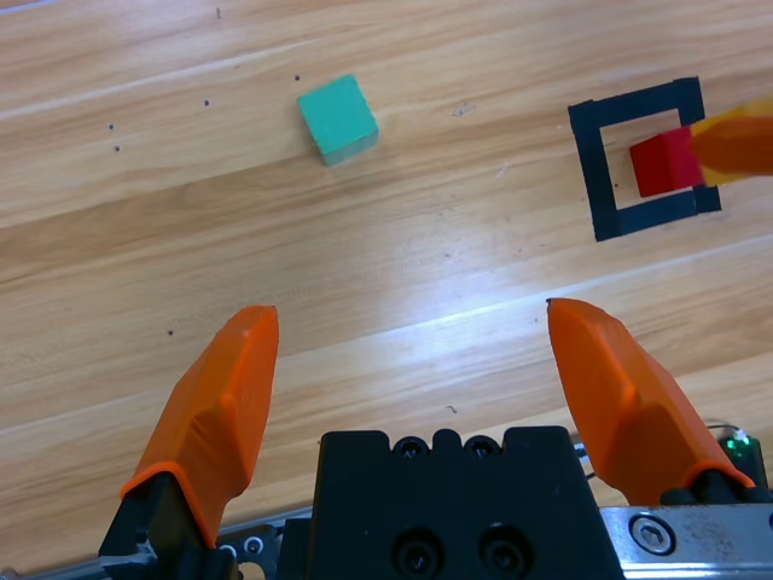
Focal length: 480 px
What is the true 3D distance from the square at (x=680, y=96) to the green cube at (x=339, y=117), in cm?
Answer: Roughly 25.8 centimetres.
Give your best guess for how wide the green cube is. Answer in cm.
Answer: Around 3.9 centimetres across.
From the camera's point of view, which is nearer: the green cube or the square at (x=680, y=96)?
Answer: The green cube is nearer the lens.
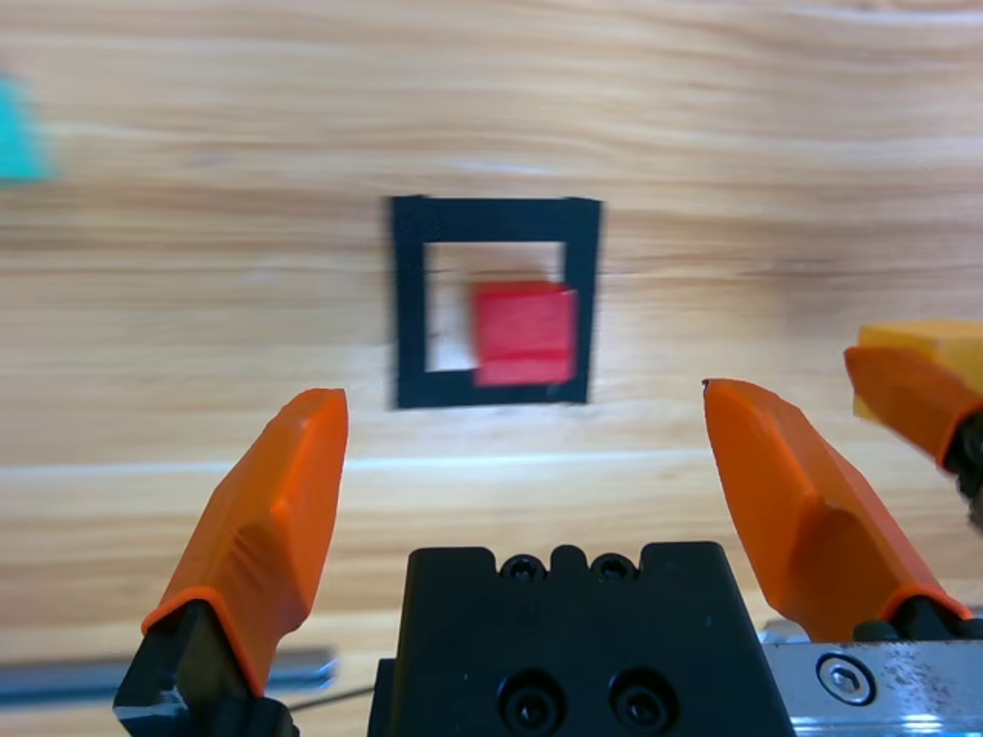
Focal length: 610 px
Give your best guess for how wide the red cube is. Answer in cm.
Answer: Around 4.6 centimetres across.
